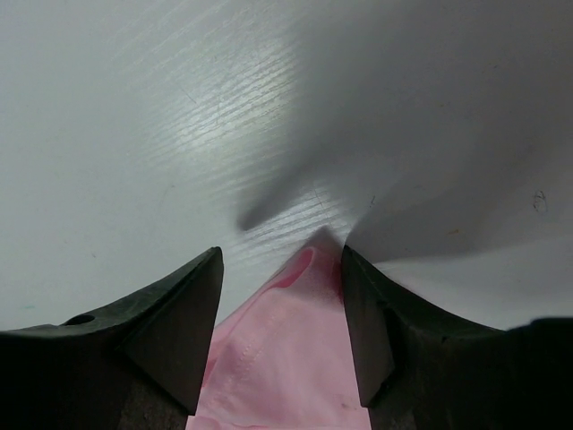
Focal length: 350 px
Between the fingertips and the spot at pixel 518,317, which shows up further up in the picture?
the fingertips

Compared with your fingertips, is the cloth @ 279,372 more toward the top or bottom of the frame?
bottom

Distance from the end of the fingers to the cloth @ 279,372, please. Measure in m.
0.068

